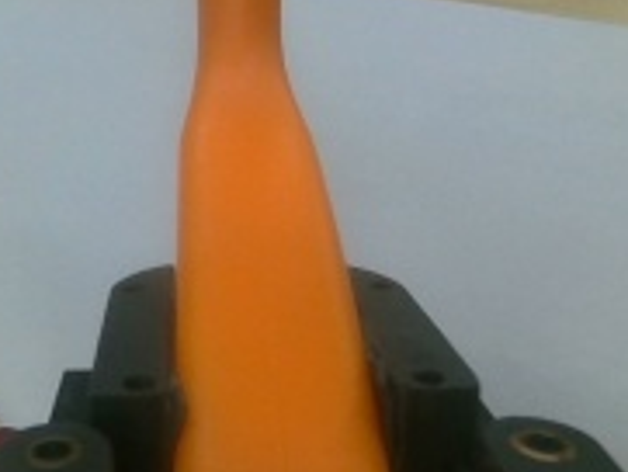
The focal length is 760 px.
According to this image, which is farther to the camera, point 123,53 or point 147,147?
point 123,53

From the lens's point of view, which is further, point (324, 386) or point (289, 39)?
point (289, 39)

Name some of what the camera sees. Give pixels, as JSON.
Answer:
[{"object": "handle", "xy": [265, 321]}]

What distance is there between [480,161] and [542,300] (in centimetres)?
6.7

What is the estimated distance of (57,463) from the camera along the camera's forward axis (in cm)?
6.5

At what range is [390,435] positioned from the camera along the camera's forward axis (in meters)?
0.080

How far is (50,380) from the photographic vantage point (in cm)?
18.4

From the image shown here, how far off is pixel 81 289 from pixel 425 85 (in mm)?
162

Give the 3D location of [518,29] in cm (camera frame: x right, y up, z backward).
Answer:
(8.4, 8.7, -34.4)

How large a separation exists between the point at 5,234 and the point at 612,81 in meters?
0.229

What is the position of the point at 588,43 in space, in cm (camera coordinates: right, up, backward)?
(10.8, 7.7, -33.4)

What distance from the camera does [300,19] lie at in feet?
1.170

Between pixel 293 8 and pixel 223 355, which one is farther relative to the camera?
pixel 293 8

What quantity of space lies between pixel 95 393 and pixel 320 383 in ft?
0.081

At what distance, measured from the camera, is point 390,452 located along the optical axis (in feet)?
0.261

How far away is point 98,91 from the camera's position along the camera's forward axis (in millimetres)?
304

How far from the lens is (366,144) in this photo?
10.76 inches

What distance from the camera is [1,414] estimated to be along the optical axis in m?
0.174
